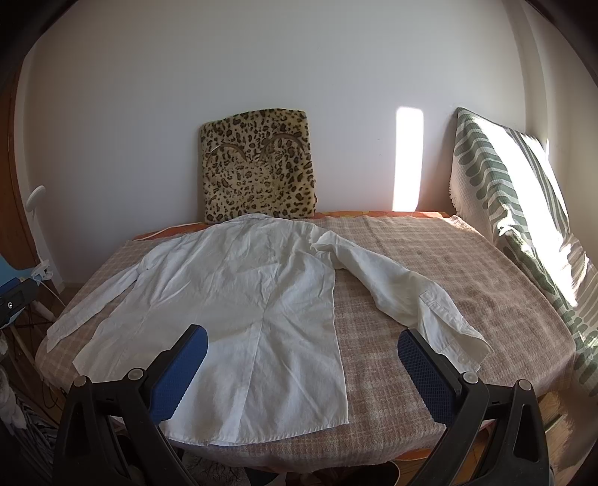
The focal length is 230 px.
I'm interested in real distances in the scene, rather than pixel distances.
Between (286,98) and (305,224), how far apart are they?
0.411 m

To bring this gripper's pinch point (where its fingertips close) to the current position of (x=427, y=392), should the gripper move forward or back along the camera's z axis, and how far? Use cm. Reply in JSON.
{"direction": "back", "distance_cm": 5.6}

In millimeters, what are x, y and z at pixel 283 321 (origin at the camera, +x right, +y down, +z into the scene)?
(-26, 90, 331)

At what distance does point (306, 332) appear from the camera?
0.314m

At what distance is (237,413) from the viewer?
20.7cm

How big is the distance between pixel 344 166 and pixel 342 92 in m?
0.265

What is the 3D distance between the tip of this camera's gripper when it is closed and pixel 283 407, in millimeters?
156

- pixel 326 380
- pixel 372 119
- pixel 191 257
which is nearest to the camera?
pixel 326 380

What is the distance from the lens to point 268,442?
0.184m

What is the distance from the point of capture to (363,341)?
29.7cm

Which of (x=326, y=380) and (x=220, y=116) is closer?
(x=326, y=380)

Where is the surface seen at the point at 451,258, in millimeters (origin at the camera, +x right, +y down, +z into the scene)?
(371, -5, 482)

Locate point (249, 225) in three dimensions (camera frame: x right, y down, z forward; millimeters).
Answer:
(-147, -98, 641)

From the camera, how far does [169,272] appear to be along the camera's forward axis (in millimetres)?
454

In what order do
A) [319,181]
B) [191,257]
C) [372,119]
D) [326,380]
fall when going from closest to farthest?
1. [326,380]
2. [191,257]
3. [372,119]
4. [319,181]

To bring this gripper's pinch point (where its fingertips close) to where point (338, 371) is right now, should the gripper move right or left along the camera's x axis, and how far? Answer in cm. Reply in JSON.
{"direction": "right", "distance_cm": 4.4}

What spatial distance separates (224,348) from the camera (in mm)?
281

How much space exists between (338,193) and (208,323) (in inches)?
25.32

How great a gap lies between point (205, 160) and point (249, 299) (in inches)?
20.77

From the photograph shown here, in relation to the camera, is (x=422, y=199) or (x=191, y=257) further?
(x=422, y=199)

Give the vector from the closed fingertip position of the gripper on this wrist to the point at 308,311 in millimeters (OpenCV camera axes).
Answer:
(9, 43, 223)

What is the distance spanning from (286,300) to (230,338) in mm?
114

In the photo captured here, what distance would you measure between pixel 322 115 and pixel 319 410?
2.466ft

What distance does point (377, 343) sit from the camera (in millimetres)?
291

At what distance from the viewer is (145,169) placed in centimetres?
68.6

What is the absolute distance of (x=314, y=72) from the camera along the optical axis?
53.4 cm
